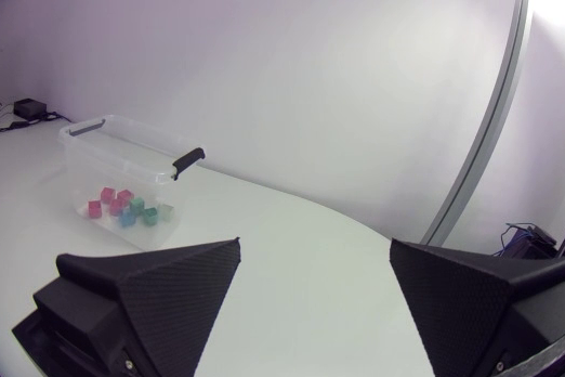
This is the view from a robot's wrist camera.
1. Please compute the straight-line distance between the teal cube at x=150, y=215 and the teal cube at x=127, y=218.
0.06 meters
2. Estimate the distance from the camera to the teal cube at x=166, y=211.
0.37 meters
